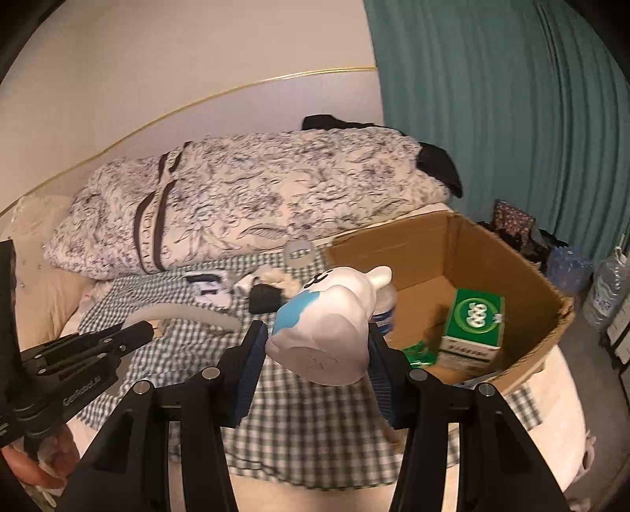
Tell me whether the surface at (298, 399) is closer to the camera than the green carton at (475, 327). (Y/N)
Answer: N
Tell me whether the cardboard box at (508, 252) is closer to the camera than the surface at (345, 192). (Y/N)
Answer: Y
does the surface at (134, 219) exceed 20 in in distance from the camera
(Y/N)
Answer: Y
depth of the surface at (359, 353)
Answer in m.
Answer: The camera is 0.095 m from the surface at (359, 353).
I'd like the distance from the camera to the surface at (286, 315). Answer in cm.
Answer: That's 10.0 cm.
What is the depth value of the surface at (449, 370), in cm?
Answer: Roughly 27.6 cm from the viewpoint.
